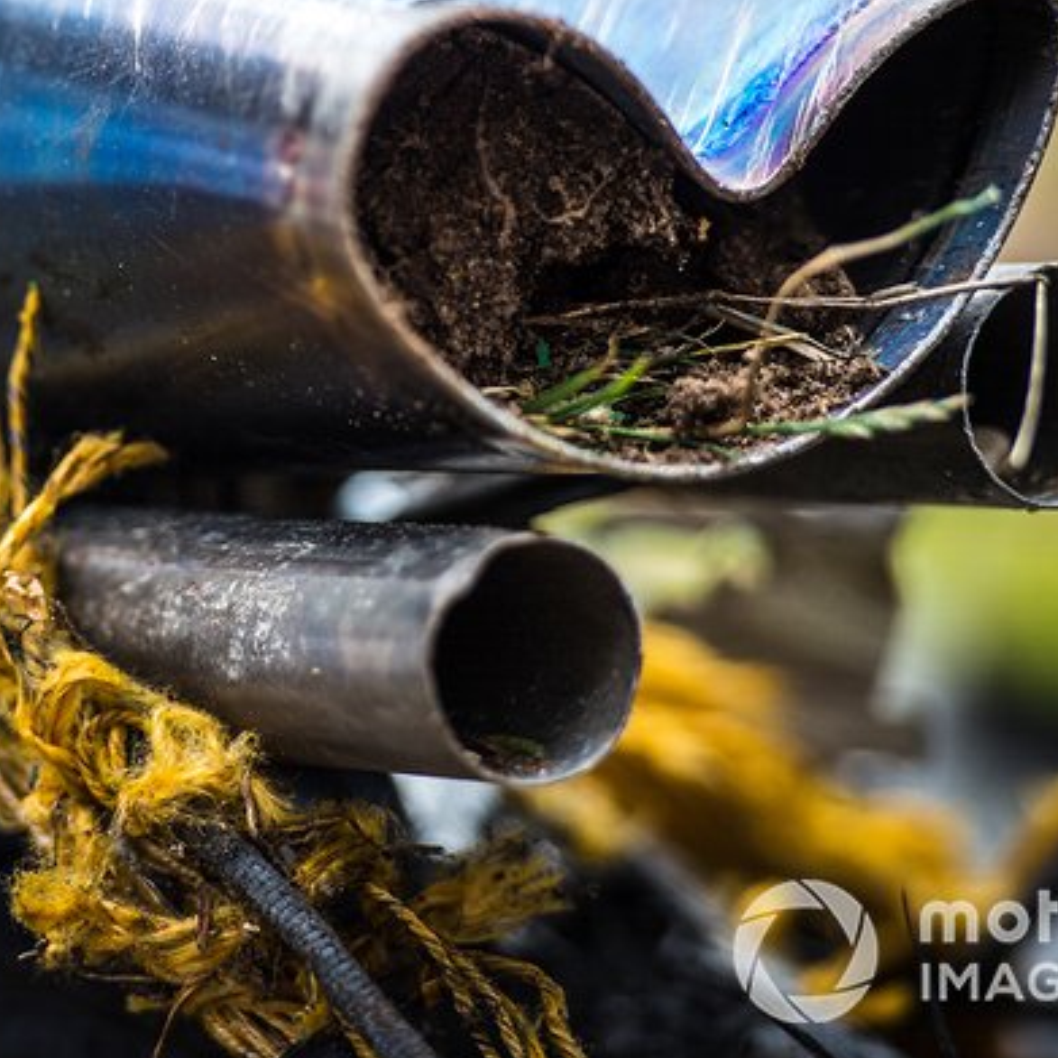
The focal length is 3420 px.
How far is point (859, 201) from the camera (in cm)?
61.6
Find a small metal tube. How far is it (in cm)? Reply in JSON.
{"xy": [363, 637], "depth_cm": 54.4}
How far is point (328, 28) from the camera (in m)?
0.547
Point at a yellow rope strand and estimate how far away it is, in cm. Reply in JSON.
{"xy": [131, 761], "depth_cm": 59.6}
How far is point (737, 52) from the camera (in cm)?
60.4
